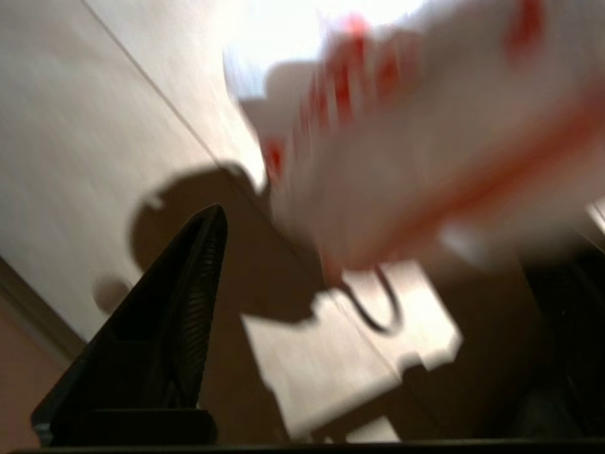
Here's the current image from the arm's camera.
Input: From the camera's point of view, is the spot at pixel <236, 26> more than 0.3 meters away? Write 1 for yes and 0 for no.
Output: 1
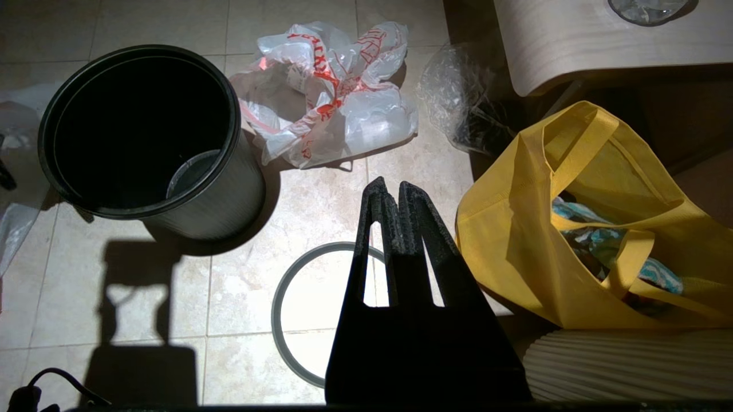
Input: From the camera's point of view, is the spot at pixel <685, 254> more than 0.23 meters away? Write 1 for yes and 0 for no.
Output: 1
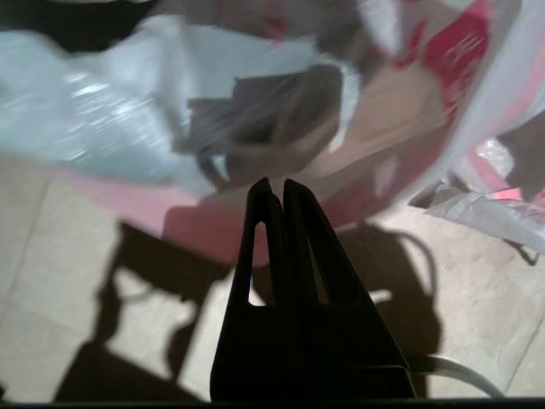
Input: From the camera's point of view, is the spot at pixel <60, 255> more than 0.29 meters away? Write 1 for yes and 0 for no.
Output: 1
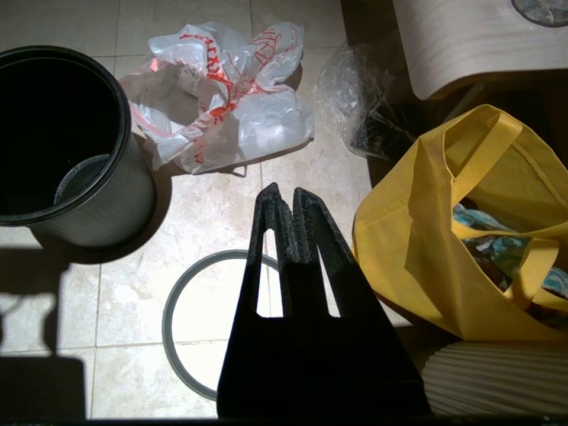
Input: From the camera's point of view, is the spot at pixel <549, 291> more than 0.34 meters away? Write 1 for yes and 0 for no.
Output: 1
